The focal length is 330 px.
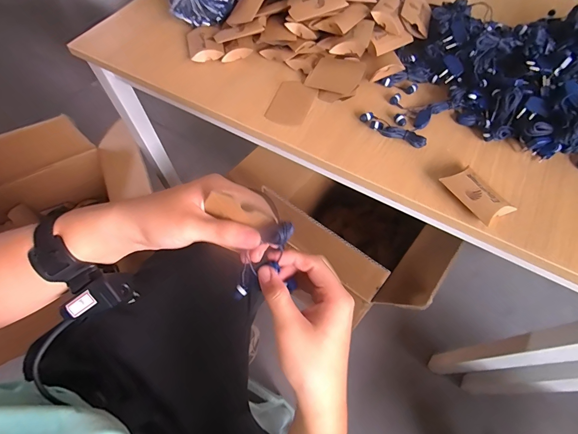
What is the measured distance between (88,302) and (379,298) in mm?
538

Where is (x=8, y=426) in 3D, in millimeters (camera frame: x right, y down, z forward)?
(-223, 166, 258)

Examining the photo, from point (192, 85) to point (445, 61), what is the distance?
0.378 meters

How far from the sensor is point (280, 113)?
0.469 m

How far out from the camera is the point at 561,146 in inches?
15.84

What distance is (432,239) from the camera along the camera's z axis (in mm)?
649

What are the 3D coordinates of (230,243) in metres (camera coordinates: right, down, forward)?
(-0.046, 0.021, 0.258)

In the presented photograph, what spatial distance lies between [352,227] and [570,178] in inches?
24.92

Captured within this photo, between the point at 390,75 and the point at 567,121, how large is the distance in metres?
0.227

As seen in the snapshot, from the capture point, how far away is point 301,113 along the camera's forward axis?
1.530ft

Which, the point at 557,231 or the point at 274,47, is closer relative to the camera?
the point at 557,231

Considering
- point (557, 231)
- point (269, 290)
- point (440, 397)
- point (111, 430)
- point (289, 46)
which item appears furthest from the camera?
point (440, 397)

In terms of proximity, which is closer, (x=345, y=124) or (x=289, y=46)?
(x=345, y=124)

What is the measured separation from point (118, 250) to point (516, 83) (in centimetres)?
50.6

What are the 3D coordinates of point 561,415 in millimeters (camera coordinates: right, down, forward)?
(595, 433, 709)

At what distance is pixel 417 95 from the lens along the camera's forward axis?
47.9cm

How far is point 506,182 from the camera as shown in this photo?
40.3 cm

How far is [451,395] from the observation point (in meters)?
0.855

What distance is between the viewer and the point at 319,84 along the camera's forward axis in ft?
1.600

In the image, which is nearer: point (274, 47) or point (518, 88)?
point (518, 88)

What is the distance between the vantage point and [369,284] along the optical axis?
2.000ft

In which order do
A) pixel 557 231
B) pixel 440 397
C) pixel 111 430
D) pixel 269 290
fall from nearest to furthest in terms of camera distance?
pixel 269 290 → pixel 111 430 → pixel 557 231 → pixel 440 397

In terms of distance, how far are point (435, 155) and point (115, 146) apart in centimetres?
80.9
